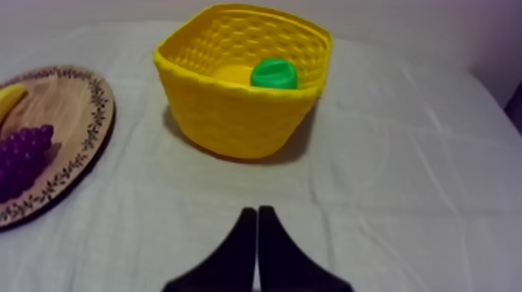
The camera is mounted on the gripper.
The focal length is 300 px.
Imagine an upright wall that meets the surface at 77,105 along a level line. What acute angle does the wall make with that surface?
80°
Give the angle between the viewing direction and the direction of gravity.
45°
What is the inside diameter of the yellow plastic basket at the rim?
22 centimeters
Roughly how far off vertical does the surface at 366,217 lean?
90°
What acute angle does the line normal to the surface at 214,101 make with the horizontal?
7°
